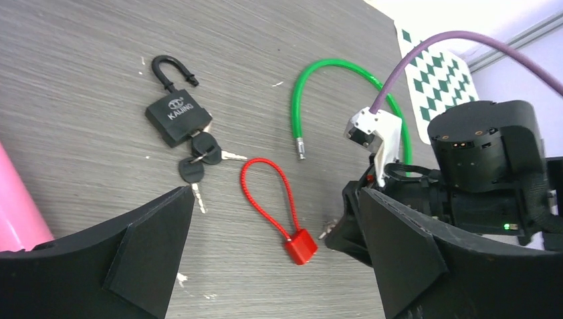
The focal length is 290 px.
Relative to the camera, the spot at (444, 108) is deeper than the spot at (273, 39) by 23.9cm.
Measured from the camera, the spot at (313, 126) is 44.8cm away.
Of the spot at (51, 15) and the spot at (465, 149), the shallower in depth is the spot at (465, 149).
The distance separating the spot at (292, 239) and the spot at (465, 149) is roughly 20.6cm.
